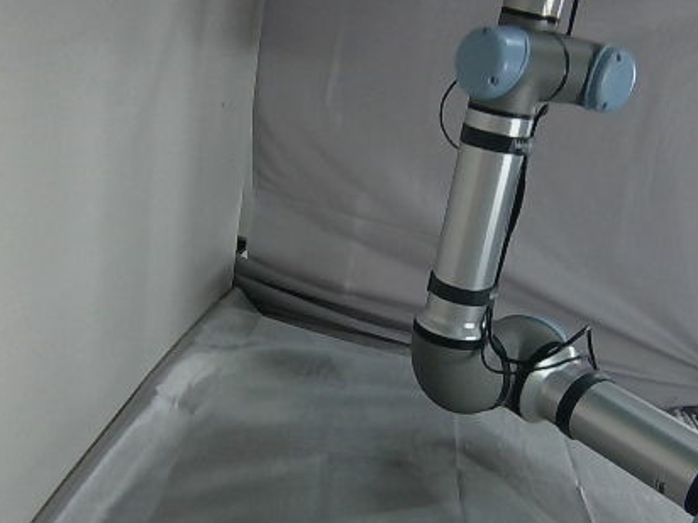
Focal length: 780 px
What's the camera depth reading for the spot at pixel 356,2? 1343 mm
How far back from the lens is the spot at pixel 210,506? 918 mm
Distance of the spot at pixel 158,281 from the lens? 1055 mm
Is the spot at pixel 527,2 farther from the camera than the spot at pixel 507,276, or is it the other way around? the spot at pixel 507,276
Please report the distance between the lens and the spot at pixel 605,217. 1343 mm
